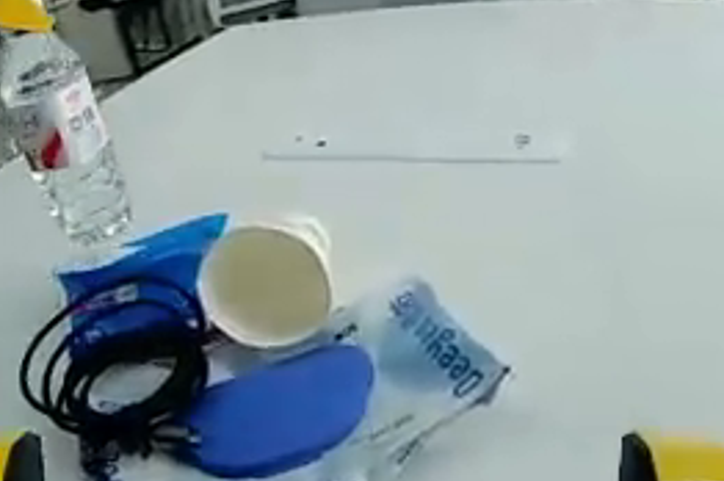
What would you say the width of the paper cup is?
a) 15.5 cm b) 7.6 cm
b
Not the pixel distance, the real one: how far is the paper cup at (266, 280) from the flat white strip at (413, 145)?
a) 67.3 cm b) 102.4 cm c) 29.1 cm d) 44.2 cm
c
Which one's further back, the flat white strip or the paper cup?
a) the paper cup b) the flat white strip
b
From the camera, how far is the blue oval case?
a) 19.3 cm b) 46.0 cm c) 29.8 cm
c
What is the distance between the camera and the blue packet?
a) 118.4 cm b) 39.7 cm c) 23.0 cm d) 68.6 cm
b
